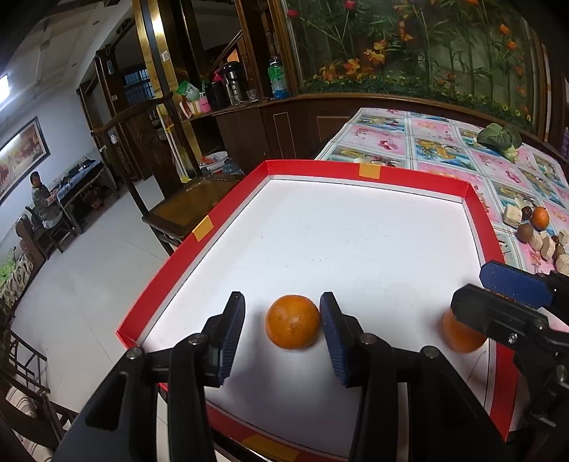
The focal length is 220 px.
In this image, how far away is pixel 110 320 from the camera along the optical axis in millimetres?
1066

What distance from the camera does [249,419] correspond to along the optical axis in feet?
0.31

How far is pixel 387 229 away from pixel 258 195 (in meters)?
0.15

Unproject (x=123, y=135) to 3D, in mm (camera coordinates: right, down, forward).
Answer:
(-2472, -1623, 2451)

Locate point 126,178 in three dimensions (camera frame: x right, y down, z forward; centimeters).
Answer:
(-69.2, -27.5, 76.3)

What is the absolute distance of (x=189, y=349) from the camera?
7.0cm

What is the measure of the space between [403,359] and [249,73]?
1.79 meters

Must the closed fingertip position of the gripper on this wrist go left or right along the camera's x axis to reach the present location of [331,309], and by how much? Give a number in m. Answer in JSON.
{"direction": "right", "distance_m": 0.025}

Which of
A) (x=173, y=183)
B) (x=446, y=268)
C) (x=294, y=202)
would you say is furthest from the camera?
(x=173, y=183)

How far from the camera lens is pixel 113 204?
260.0cm

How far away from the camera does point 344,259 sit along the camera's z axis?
0.17 m

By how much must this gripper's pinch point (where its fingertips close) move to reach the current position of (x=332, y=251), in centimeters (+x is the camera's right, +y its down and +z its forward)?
(4.1, -2.5, 4.6)

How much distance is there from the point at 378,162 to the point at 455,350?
0.29m

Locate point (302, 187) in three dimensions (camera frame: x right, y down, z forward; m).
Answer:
(0.024, -0.064, 0.259)

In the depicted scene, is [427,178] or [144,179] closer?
[427,178]

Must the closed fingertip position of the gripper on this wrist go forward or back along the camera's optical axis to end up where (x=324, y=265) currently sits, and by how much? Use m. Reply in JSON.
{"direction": "forward", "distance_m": 0.037}

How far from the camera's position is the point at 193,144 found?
71.87 inches

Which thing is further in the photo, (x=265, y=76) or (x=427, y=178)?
(x=265, y=76)

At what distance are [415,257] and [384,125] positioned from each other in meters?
0.44

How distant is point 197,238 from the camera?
193 millimetres

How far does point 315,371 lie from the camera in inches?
4.34

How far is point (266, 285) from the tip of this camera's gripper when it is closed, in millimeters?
34

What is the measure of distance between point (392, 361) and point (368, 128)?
19.64 inches

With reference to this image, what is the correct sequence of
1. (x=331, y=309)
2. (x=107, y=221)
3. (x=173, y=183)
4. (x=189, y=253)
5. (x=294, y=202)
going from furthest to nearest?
(x=107, y=221) → (x=173, y=183) → (x=294, y=202) → (x=189, y=253) → (x=331, y=309)

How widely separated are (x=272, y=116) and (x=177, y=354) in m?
1.52

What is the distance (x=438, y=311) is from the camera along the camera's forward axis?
11.7 cm

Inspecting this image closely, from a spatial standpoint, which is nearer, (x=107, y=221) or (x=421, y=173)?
(x=421, y=173)
